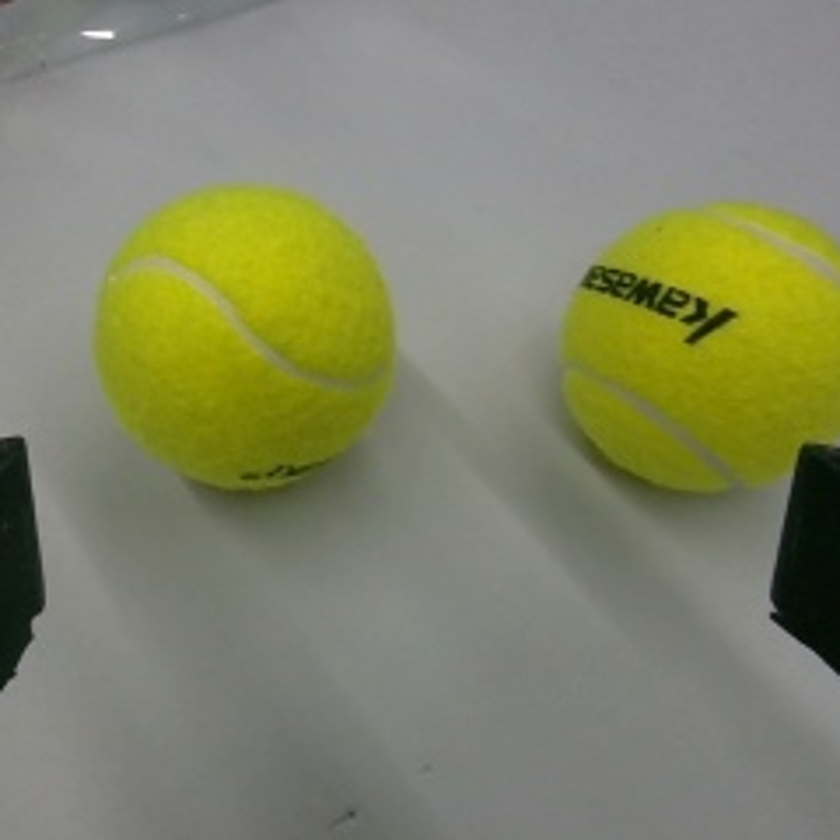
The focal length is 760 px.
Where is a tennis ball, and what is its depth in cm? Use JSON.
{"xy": [722, 337], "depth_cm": 15.0}
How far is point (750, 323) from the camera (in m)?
0.15
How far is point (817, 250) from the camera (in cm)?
15.4
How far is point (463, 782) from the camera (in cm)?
15.5
